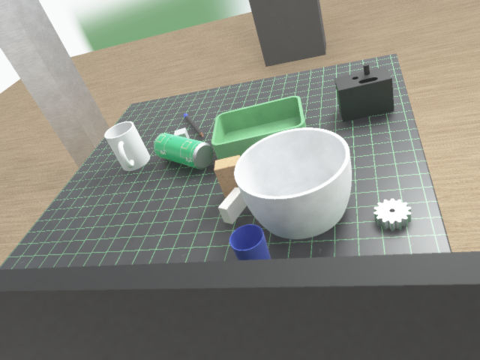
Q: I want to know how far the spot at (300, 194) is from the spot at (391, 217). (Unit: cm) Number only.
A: 13
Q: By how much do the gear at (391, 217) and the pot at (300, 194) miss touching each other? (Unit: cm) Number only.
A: 4
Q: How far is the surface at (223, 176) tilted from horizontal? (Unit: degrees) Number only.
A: 90
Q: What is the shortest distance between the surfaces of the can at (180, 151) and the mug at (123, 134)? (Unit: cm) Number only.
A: 3
